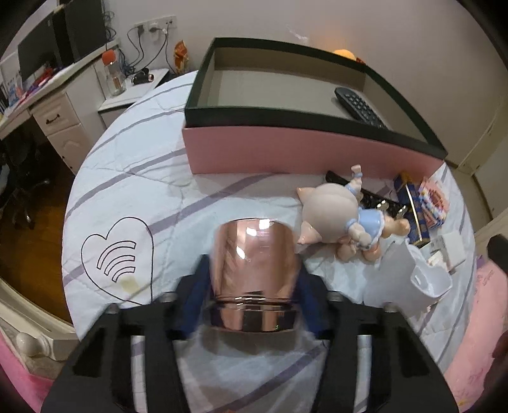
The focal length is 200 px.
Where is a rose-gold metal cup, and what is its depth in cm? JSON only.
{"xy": [254, 260], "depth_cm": 8.8}
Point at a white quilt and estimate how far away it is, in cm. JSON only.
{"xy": [142, 220], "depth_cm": 12.5}
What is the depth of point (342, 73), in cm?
26.0
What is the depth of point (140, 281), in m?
0.105
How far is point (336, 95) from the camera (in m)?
0.222
